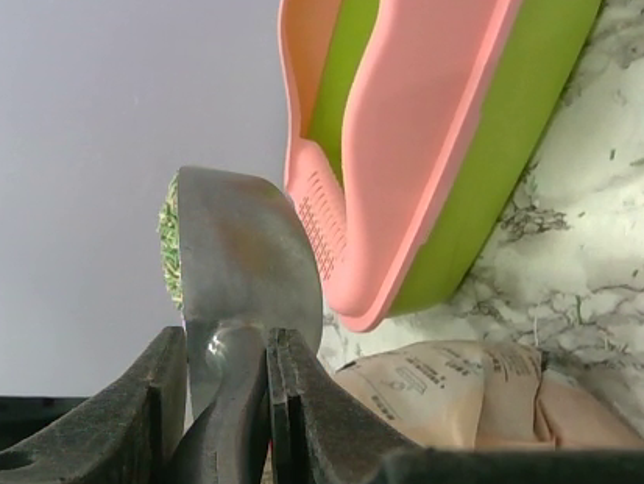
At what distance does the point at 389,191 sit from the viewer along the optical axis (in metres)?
0.423

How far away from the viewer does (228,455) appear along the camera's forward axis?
98mm

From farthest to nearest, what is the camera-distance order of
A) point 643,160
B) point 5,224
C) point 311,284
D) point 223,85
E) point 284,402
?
point 223,85, point 5,224, point 643,160, point 311,284, point 284,402

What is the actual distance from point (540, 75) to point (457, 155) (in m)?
0.071

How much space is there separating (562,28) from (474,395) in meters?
0.226

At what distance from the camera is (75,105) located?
2.731 ft

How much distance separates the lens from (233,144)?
91.4 centimetres

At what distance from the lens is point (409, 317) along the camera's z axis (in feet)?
1.967

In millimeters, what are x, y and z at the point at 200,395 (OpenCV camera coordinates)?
(-28, 35, 138)

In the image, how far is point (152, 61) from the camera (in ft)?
2.825

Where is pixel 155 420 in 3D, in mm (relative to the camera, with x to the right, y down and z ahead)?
(-26, 28, 94)

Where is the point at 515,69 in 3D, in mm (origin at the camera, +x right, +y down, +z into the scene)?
(116, -104, 388)

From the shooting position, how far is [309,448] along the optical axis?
0.078m

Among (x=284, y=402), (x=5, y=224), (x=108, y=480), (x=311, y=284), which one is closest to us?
(x=108, y=480)

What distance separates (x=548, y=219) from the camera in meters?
0.434

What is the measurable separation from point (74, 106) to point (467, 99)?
2.074 ft

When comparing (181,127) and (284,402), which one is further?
(181,127)

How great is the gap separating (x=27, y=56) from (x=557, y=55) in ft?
2.279

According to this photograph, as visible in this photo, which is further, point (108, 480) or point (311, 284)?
point (311, 284)

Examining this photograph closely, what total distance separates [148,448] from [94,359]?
0.863 m

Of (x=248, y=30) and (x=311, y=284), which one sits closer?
(x=311, y=284)

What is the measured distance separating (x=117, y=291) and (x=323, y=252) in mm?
434

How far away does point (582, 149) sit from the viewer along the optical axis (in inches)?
16.16
